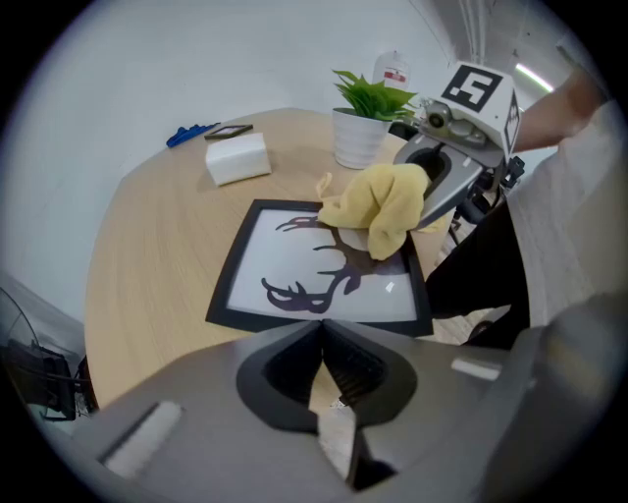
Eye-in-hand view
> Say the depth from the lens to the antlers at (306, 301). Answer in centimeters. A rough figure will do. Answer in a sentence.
Looking through the camera, the antlers at (306, 301) is about 13 centimeters away.
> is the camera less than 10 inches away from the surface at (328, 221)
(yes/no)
yes
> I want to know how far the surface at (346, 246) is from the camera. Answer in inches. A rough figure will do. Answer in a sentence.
The camera is separated from the surface at (346, 246) by 6 inches.
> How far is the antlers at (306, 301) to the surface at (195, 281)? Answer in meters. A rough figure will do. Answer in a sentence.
As the crow flies, the antlers at (306, 301) to the surface at (195, 281) is 0.12 meters.
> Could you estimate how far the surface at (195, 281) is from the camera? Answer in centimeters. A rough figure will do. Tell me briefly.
The surface at (195, 281) is at a depth of 13 centimeters.
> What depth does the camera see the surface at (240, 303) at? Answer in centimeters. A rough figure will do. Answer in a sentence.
The surface at (240, 303) lies at roughly 12 centimeters from the camera.
